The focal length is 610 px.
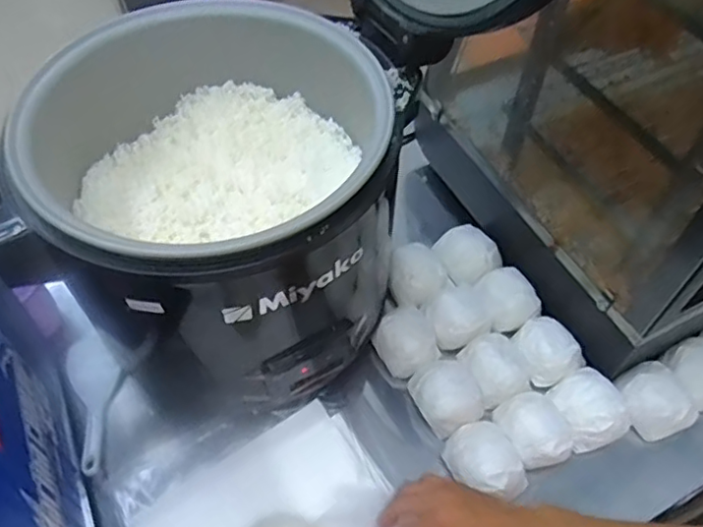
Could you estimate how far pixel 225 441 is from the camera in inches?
27.68

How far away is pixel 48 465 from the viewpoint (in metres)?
0.537

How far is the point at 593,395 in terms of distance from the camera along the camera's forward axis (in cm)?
70.3

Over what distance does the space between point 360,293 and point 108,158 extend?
1.093 ft

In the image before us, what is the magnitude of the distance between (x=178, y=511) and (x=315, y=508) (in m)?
0.148

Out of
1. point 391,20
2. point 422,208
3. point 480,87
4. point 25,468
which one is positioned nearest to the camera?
point 25,468

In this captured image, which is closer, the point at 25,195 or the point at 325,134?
the point at 25,195

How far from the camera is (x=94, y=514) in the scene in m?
0.656

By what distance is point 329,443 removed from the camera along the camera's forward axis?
691 millimetres

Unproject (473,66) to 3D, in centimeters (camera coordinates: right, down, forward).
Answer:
(15.7, -25.4, 78.5)

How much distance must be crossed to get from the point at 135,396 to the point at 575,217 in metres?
0.584

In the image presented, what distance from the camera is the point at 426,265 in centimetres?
82.9

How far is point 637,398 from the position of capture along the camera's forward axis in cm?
71.3

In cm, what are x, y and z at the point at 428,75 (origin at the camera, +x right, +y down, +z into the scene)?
(10.7, -26.4, 85.2)

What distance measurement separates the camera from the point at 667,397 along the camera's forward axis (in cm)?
70.1

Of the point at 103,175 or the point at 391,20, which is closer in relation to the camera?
the point at 391,20

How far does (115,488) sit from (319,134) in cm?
46.5

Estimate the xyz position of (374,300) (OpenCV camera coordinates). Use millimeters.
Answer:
(27, 44, 734)

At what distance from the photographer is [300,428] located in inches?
27.47

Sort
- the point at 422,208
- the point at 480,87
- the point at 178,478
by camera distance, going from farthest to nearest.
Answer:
1. the point at 422,208
2. the point at 480,87
3. the point at 178,478

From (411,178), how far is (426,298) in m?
0.288

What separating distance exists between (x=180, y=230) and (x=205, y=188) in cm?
6.1

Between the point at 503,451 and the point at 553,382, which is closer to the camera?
the point at 503,451
